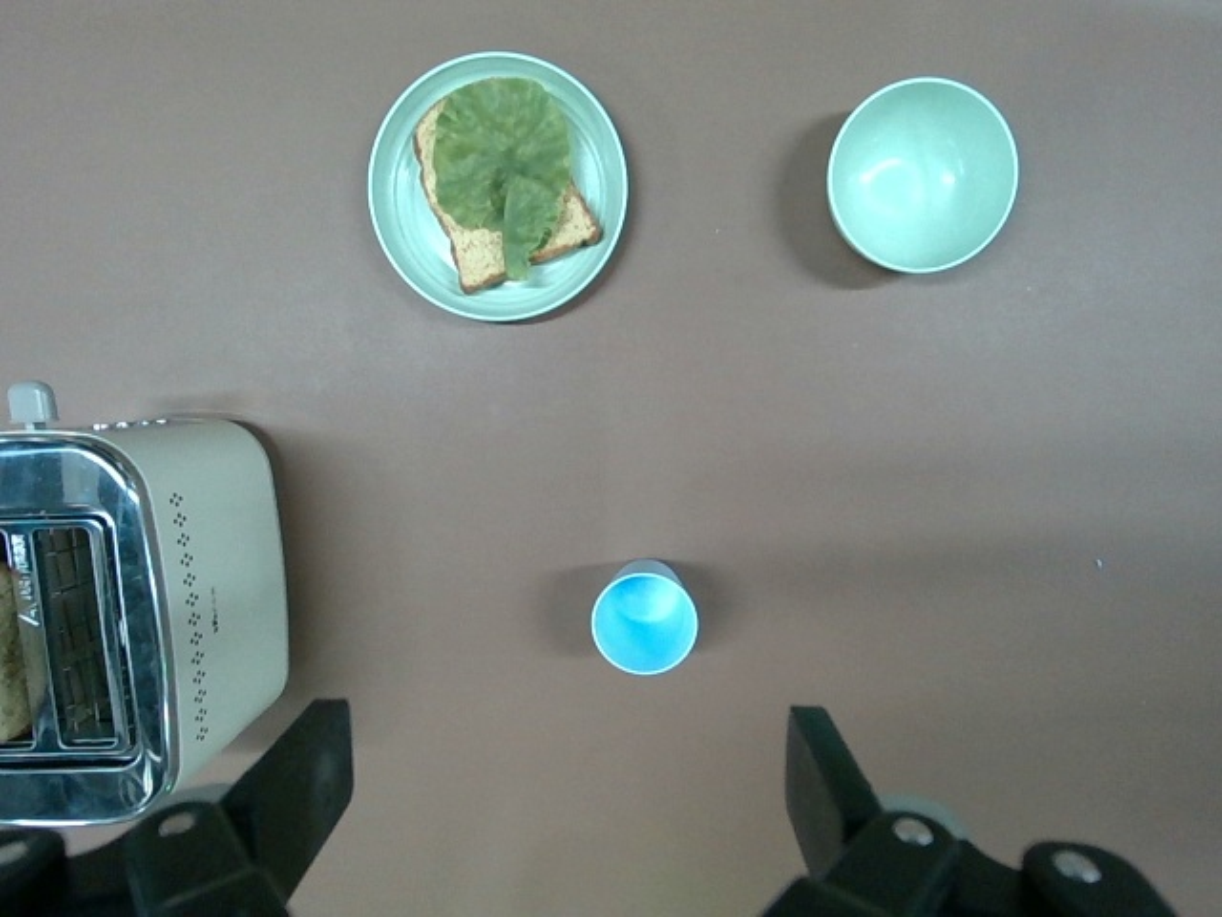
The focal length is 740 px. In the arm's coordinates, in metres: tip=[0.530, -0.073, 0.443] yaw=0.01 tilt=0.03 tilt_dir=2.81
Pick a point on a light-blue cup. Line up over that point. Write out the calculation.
Light-blue cup: at (642, 621)
Spot straight below the gripper: (620, 499)
Gap right in the picture ≈ 0.017 m
Gap up in the picture ≈ -0.098 m
Picture right, in the arm's axes = (cos(yaw), sin(yaw)) = (cos(0.01), sin(0.01)) = (1.000, 0.010)
Picture up, in the arm's axes = (-sin(yaw), cos(yaw)) = (-0.010, 1.000)
Move = gap right × picture right + gap up × picture up = 0.017 × (1.000, 0.010) + (-0.098) × (-0.010, 1.000) = (0.018, -0.098) m
Target = tip + move = (0.530, -0.073) + (0.018, -0.098) = (0.548, -0.171) m
Distance to move = √(0.018² + (-0.098)²) = 0.100 m
Lined up to begin with (within 0.02 m)? 0.100 ≥ 0.02, so no
